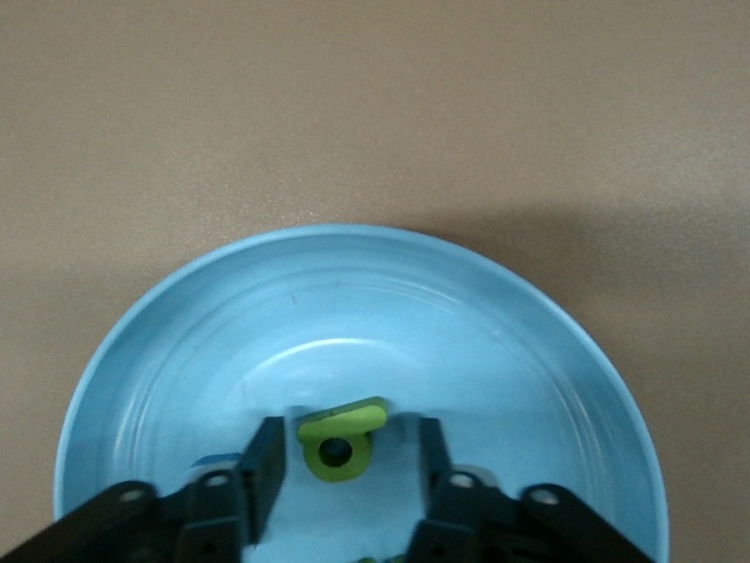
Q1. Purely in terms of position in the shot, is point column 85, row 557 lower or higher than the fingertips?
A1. Lower.

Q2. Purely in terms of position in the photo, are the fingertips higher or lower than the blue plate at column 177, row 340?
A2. Lower.

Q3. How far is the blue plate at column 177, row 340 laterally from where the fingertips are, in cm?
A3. 6.1 centimeters left.

